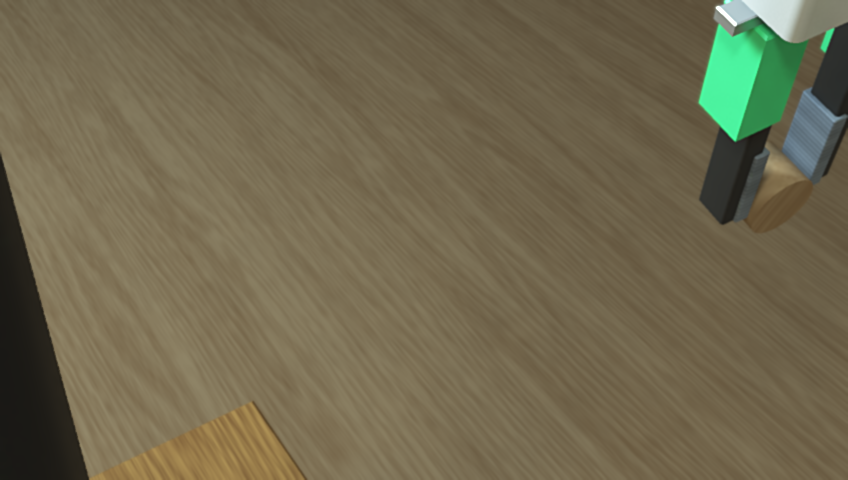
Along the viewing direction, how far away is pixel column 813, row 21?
Pixel column 813, row 21 sits about 0.34 m away.
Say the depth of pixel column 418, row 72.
It's about 2.29 m away.
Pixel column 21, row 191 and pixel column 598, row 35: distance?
Somewhere around 1.30 m.
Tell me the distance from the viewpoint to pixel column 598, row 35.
Approximately 2.42 m.
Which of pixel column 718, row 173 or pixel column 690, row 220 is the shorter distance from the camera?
Pixel column 718, row 173 is closer to the camera.
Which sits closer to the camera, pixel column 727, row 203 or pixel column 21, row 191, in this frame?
Pixel column 727, row 203 is closer.
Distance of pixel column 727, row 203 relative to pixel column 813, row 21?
I get 0.12 m.
